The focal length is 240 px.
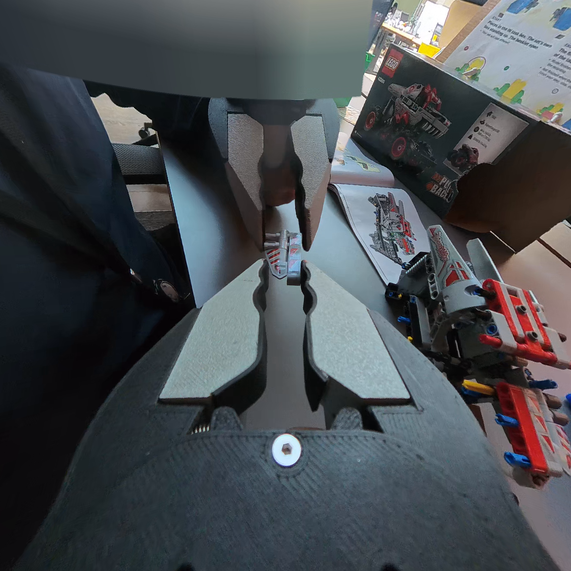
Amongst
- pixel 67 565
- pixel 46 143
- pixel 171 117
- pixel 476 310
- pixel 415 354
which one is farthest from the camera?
pixel 171 117

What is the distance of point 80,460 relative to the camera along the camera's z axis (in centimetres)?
5.1

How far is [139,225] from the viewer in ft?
0.896

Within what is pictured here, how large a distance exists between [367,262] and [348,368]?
21.9 centimetres

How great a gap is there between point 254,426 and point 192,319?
98 mm

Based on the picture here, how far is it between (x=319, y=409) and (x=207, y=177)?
0.906 ft

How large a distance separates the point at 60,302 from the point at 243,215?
123mm

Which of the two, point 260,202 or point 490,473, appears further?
point 260,202

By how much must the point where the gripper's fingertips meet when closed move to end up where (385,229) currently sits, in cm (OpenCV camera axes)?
(13.3, -6.0, 16.3)

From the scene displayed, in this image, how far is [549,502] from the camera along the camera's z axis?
167 millimetres

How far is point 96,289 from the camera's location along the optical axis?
0.175 m

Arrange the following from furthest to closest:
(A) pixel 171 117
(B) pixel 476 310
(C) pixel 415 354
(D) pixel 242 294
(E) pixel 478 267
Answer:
(A) pixel 171 117 → (E) pixel 478 267 → (B) pixel 476 310 → (D) pixel 242 294 → (C) pixel 415 354

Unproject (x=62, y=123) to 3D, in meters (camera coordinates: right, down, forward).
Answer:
(-0.157, -0.114, 0.169)

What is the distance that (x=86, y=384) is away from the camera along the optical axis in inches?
6.33

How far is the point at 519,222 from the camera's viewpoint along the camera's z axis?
347 millimetres

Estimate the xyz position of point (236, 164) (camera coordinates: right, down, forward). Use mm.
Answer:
(-33, -81, 159)

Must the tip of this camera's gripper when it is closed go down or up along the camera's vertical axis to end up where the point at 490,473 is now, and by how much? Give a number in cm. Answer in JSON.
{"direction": "down", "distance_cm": 5.3}

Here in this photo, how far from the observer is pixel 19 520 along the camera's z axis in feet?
0.410

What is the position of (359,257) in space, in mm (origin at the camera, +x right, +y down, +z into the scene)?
(84, -32, 273)

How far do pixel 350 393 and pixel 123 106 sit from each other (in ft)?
1.408

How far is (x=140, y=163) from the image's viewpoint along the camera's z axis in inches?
14.90

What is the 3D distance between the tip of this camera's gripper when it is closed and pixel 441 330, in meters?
0.134

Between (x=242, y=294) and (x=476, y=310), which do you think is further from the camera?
(x=476, y=310)

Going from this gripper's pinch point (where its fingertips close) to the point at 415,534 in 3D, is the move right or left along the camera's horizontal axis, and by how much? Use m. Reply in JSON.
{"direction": "right", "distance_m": 0.022}

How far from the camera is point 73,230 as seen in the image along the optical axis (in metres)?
0.162

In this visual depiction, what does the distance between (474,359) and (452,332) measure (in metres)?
0.036

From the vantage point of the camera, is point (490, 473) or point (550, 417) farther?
point (550, 417)
